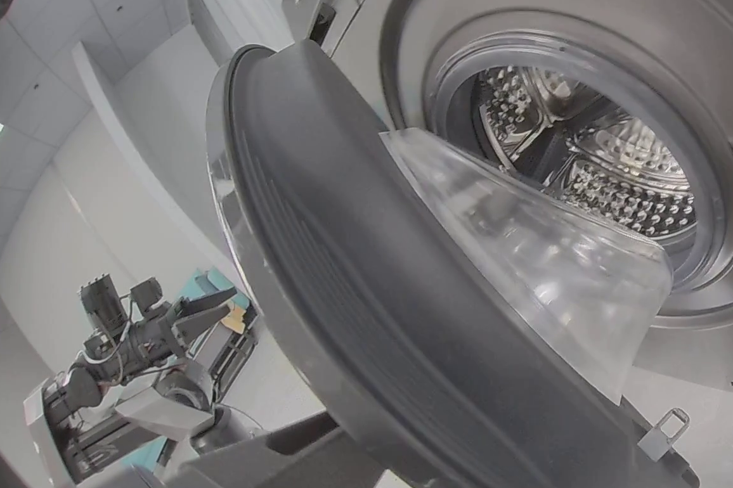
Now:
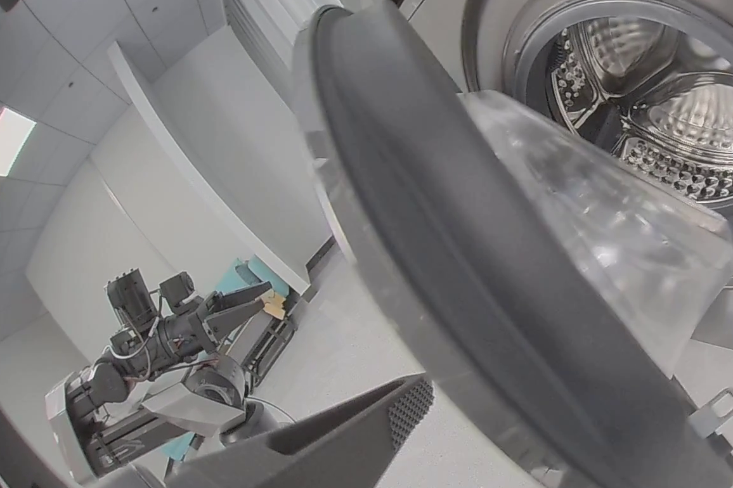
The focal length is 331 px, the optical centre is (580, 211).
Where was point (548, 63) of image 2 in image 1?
[472, 98]
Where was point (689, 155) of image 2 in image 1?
[637, 179]
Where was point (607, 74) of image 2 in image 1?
[552, 96]
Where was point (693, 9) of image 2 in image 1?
[601, 61]
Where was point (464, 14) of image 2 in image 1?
[380, 52]
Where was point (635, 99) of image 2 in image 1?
[581, 124]
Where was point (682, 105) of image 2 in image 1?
[627, 131]
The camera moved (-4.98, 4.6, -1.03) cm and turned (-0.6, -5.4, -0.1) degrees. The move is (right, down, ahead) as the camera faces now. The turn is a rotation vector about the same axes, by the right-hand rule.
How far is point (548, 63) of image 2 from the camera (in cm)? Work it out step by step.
Match in image 1: (472, 98)
Lens distortion: too large to triangulate
Depth: about 34.8 cm
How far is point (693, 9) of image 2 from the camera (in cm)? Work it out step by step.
Match in image 1: (601, 61)
Lens distortion: too large to triangulate
Depth: about 20.2 cm
